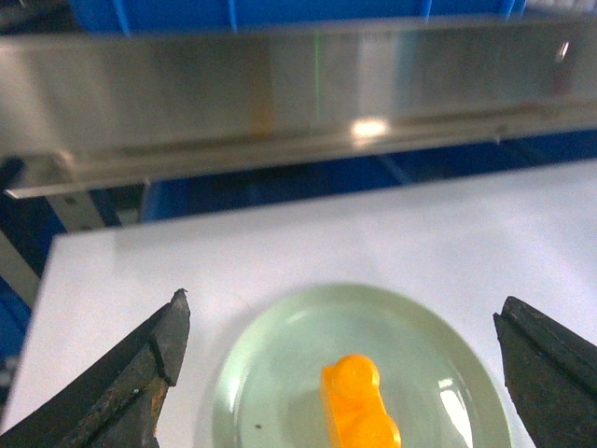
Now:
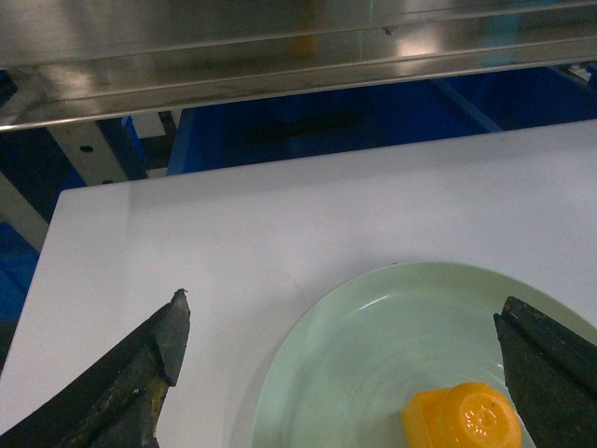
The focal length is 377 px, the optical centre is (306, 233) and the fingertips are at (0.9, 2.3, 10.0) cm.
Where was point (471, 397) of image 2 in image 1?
[351, 361]
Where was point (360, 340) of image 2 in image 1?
[293, 342]
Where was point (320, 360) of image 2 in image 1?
[263, 357]
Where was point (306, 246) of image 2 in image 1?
[258, 275]
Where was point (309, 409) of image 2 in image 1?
[254, 392]
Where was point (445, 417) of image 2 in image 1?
[336, 377]
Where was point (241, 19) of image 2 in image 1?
[211, 117]
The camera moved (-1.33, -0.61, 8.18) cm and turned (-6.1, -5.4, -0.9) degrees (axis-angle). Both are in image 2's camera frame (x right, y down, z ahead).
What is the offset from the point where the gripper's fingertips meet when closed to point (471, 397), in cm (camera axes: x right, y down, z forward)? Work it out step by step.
Same point in image 1: (351, 361)
Lens distortion: small
Without the rotation = (351, 361) rotated by (6.1, 5.4, 0.9) degrees = (384, 320)
Parallax in x = 384 − 471 = -87 px
Pixels from centre = 384 − 306 = 78 px
Depth = (focal length × move right − pixels from centre × move ahead) ÷ parallax = (377 × (-1.33) − 78 × 8.18) ÷ (-87) = (-501.41 − 638.04) ÷ (-87) = -1139.45 ÷ (-87) = 13.1 cm
Right of the camera = (x − centre x) × depth ÷ focal length = (471 − 306) × 13.1 ÷ 377 = 5.7 cm
Down from the camera = (y − centre y) × depth ÷ focal length = (397 − 233) × 13.1 ÷ 377 = 5.7 cm
From the fingertips = (right, down, depth) − fingertips = (5.7, 5.7, 13.1) − (0.9, 2.3, 10.0) = (4.8, 3.4, 3.1) cm
Between the fingers? no
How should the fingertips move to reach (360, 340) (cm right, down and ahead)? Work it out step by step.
Same point in image 1: (293, 342)
Lens distortion: small
Without the rotation = (293, 342) rotated by (6.1, 5.4, 0.9) degrees = (327, 300)
Parallax in y = 300 − 340 = -40 px
Pixels from centre = 300 − 233 = 67 px
Depth = (focal length × move down − pixels from centre × move ahead) ÷ parallax = (377 × (-0.61) − 67 × 8.18) ÷ (-40) = (-229.97 − 548.06) ÷ (-40) = -778.03 ÷ (-40) = 19.5 cm
Right of the camera = (x − centre x) × depth ÷ focal length = (360 − 306) × 19.5 ÷ 377 = 2.8 cm
Down from the camera = (y − centre y) × depth ÷ focal length = (340 − 233) × 19.5 ÷ 377 = 5.5 cm
From the fingertips = (right, down, depth) − fingertips = (2.8, 5.5, 19.5) − (0.9, 2.3, 10.0) = (1.9, 3.2, 9.5) cm
Between the fingers? no
